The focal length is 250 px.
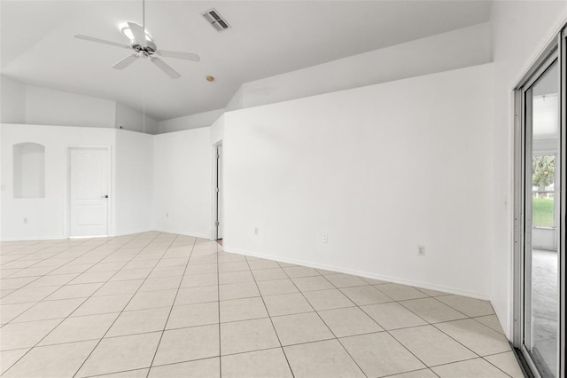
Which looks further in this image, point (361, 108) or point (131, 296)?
point (361, 108)

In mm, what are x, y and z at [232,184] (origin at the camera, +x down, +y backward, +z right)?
(-89, -4582, -933)

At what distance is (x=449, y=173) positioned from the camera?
2.89 meters

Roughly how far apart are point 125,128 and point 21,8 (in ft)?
11.4

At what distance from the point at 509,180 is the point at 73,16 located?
555cm

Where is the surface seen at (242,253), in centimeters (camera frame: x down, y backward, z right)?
(116, -451, -74)

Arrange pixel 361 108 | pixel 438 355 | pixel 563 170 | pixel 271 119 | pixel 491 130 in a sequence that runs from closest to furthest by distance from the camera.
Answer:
pixel 563 170 → pixel 438 355 → pixel 491 130 → pixel 361 108 → pixel 271 119

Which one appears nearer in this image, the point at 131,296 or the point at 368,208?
the point at 131,296

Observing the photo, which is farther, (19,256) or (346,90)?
(19,256)

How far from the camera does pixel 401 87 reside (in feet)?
10.3

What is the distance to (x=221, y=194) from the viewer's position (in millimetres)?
5859

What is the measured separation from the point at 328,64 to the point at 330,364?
4.12 metres

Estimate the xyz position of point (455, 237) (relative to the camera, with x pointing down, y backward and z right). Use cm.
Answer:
(55, -286, 197)

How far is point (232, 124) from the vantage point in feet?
15.0

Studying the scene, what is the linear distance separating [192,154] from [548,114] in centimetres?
603

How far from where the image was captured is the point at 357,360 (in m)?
1.76

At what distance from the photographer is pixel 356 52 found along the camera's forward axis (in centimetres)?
387

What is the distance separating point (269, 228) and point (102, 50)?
4.13 metres

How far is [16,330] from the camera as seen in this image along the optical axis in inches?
83.8

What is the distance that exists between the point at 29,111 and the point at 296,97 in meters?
6.30

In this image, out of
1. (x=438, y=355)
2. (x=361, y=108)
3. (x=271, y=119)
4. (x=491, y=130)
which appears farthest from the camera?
(x=271, y=119)

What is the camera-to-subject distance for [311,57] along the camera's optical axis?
404 cm

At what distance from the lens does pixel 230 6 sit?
3.06 metres
